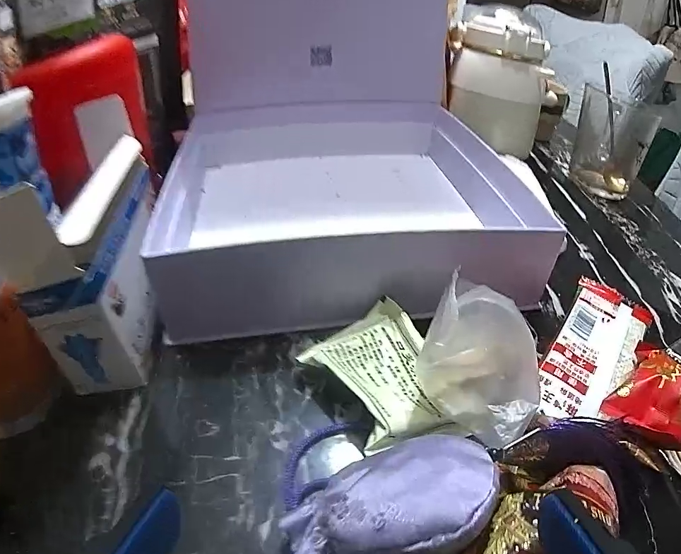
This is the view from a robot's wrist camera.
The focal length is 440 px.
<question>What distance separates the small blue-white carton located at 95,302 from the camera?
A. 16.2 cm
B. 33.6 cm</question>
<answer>A. 16.2 cm</answer>
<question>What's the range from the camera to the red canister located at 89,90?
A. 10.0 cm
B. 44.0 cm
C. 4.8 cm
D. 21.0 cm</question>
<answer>D. 21.0 cm</answer>
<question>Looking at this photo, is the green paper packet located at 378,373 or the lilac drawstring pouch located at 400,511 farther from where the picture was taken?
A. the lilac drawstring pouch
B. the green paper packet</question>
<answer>B. the green paper packet</answer>
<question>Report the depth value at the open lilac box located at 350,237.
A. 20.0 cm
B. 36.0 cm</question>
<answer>A. 20.0 cm</answer>
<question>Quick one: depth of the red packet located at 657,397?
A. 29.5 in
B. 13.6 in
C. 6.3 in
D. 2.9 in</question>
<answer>C. 6.3 in</answer>
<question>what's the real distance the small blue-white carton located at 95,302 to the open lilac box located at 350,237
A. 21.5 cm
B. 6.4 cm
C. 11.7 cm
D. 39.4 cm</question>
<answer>C. 11.7 cm</answer>
